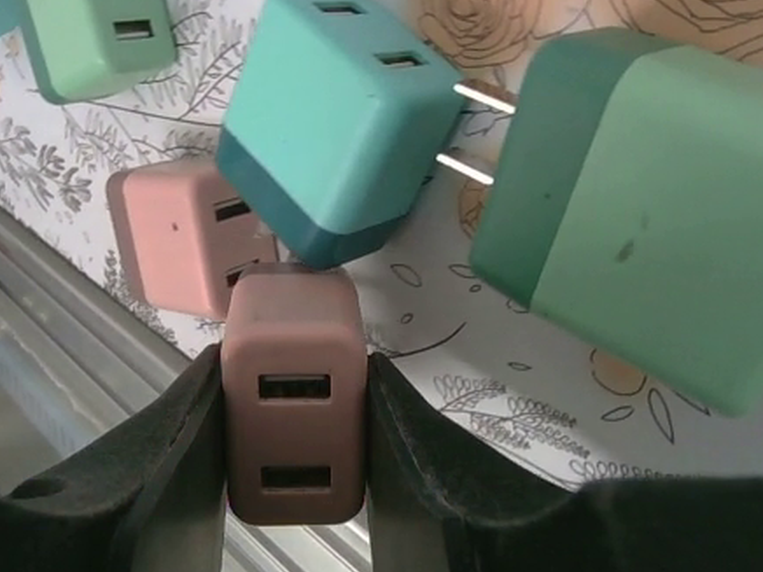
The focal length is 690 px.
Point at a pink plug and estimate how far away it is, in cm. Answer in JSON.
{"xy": [293, 347], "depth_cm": 12.0}
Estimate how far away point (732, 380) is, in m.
0.089
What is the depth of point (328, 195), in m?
0.132
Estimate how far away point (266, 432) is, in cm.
12.2
